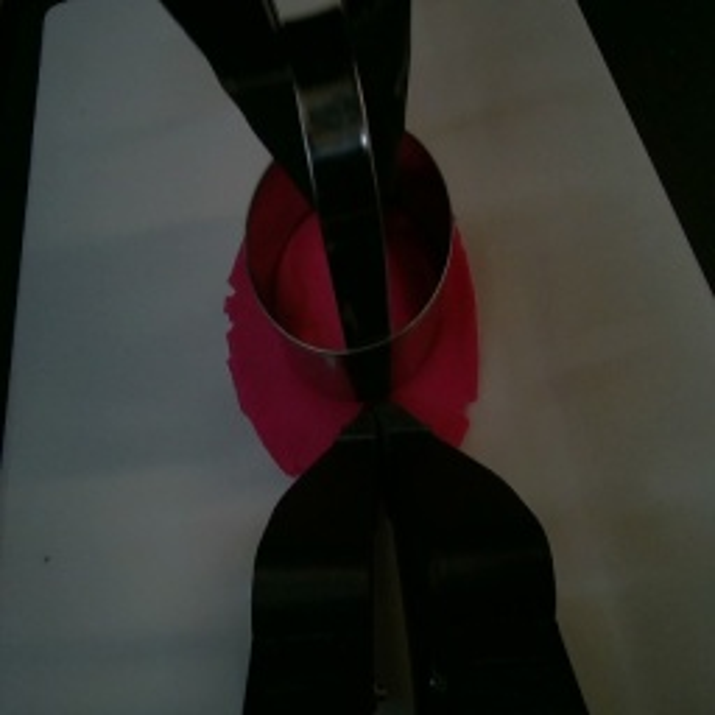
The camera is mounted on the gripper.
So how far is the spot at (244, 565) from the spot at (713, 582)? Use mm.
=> Close to 144 millimeters.
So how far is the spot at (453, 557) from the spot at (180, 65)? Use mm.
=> Close to 211 millimeters.
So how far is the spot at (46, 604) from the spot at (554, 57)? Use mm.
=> Close to 252 millimeters.
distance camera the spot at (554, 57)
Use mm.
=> It's 184 millimeters away.
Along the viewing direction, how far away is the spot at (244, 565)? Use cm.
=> Close to 14.3 centimeters.
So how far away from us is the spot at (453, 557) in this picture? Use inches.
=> It's about 2.8 inches away.
